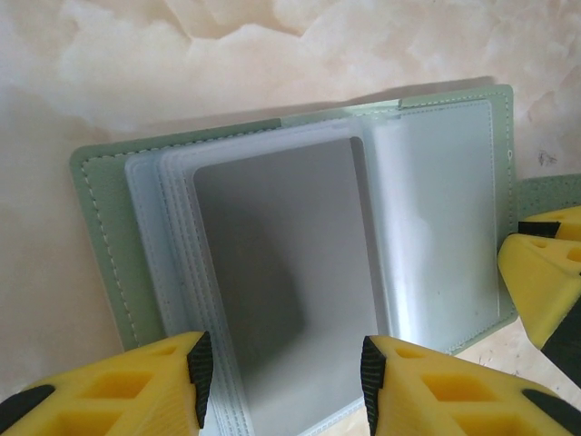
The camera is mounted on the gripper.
Q1. Is it true that the part of the sage-green card holder at [100, 236] is anywhere but the left half of the image?
A1. no

Q2. Suppose two grippers wait at opposite side edges of the image. Which one, right or left, has the shorter reach to the sage-green card holder at [100, 236]?
A2. left

